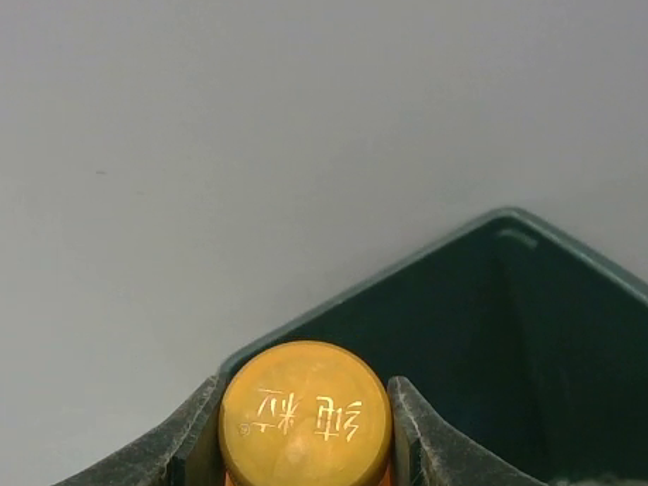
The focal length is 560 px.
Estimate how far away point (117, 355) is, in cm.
53.6
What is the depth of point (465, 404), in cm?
50.7
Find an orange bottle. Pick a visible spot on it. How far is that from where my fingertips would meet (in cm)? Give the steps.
Where the fingertips would meet: at (315, 391), depth ≈ 14.9 cm
Orange bottle: at (307, 420), depth ≈ 11.9 cm
Ahead = object depth − fingertip depth = 11.9 − 14.9 = -3.0 cm
Right of the fingertips ≈ -0.1 cm
Down from the fingertips ≈ 0.2 cm
Distance = √(ahead² + right² + down²) = √((-3.0)² + (-0.1)² + 0.2²) = 3.0 cm
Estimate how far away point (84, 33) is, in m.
0.349
